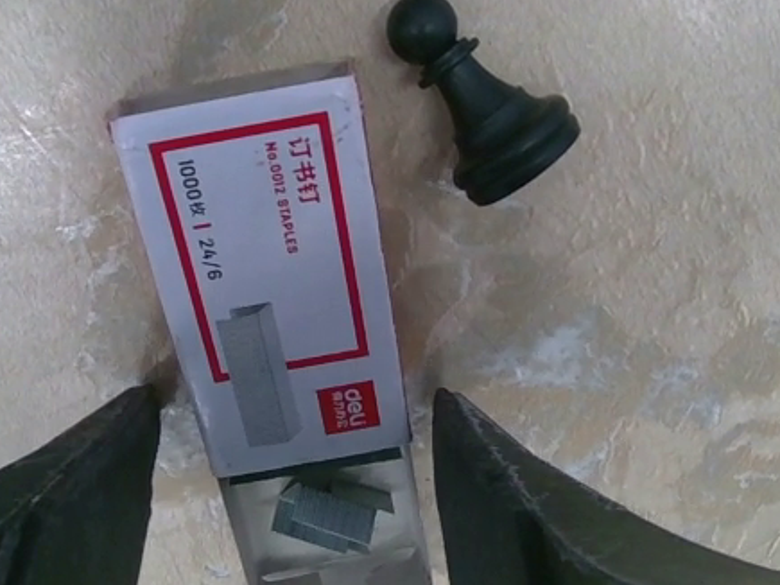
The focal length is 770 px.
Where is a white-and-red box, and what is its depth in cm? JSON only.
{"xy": [242, 151], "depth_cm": 11.4}
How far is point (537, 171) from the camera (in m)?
0.116
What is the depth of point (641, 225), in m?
0.141
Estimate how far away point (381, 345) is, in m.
0.131
